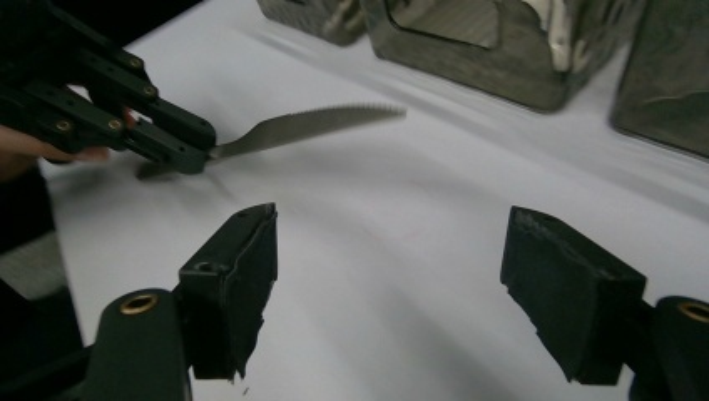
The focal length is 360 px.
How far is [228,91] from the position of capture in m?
0.325

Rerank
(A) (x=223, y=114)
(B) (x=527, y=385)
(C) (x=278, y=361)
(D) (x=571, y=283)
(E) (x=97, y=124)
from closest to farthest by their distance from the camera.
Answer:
(D) (x=571, y=283) < (B) (x=527, y=385) < (C) (x=278, y=361) < (E) (x=97, y=124) < (A) (x=223, y=114)

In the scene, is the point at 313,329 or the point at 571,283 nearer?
the point at 571,283

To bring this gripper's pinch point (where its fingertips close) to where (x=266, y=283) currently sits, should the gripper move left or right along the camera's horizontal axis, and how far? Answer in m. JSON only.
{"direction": "left", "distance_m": 0.030}

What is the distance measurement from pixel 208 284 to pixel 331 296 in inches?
4.43

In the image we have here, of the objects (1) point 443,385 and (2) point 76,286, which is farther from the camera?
(2) point 76,286

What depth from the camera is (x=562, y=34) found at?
0.165m

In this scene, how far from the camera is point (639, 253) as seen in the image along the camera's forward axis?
14.4 cm

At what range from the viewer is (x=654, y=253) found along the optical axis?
14.2cm

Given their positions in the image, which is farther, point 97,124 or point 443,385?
point 97,124

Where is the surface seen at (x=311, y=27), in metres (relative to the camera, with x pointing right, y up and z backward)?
(-0.038, 0.157, -0.328)

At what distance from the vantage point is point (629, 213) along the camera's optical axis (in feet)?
0.507

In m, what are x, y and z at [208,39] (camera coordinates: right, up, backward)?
(-0.166, 0.184, -0.413)

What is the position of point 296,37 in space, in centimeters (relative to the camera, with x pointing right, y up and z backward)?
(-5.5, 15.7, -34.8)

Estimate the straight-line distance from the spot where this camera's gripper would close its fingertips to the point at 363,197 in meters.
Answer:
0.091

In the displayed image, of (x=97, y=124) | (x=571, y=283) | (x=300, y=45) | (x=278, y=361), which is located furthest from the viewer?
(x=300, y=45)

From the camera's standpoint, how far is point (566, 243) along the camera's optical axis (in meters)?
0.075

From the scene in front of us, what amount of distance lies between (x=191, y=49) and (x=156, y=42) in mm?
88

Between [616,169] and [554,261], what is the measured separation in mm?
125

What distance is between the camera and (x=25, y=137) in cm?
19.3

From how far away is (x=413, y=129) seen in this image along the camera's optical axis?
0.224m

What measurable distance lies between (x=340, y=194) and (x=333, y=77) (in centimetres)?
12.2

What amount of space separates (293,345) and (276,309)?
0.020m

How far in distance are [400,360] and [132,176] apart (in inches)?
9.88

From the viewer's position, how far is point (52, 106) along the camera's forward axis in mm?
189

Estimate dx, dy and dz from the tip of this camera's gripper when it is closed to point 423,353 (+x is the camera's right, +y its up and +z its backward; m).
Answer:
(0.019, -0.054, -0.032)

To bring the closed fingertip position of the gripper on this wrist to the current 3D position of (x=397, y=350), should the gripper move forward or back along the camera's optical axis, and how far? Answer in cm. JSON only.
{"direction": "forward", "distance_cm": 3.6}
